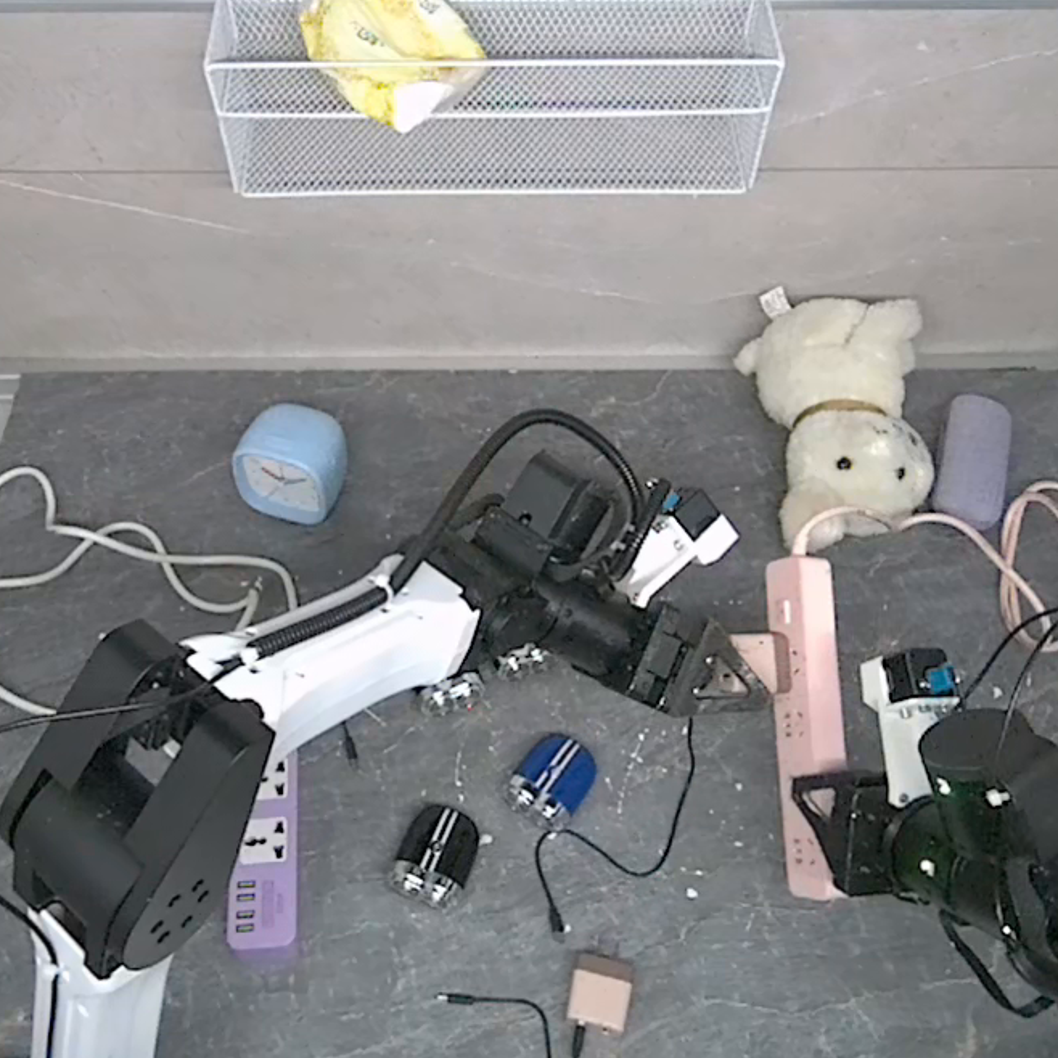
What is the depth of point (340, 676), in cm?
57.3
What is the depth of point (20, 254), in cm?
116.4
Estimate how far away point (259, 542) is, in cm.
109.0
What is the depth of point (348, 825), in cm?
92.0
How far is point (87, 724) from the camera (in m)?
0.523
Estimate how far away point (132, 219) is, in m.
1.133
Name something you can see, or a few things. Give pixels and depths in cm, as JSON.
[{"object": "black shaver power plug", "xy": [436, 852], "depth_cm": 87.3}, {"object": "white wire mesh basket", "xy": [578, 92], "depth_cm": 90.8}, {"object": "yellow wet wipes pack", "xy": [377, 23], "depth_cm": 87.9}, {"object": "lavender oval case", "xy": [973, 449], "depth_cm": 112.5}]
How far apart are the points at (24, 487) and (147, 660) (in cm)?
67.2
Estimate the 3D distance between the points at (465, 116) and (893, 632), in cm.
57.5
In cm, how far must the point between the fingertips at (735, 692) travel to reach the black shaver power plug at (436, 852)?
25.4
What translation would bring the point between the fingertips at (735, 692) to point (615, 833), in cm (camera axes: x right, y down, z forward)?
-7.3, 12.8, 9.2
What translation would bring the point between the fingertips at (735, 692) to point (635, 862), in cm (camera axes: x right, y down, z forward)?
-5.8, 14.6, 8.1
